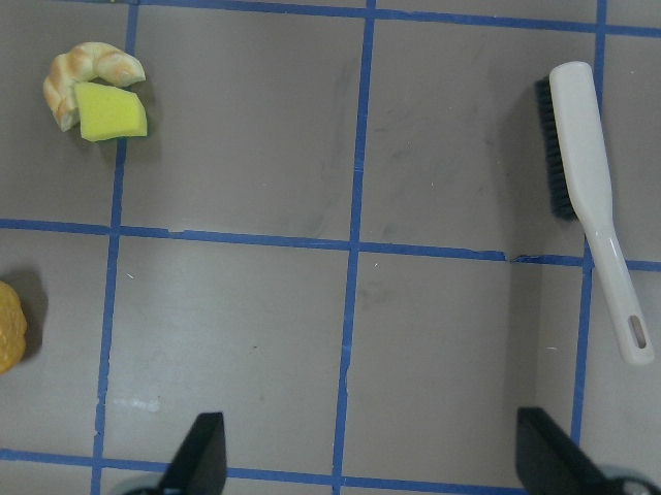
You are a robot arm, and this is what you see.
(1) What's the span of the brush handle at [630, 325] along its longest direction? [centimeters]
Solution: roughly 12.2 centimetres
(2) How wide must the gripper open to fit around the brush handle at [630, 325]? [centimeters]
Solution: roughly 2.6 centimetres
(3) What distance separates the brush handle at [630, 325] from the camera? [centimeters]
Solution: roughly 42.1 centimetres
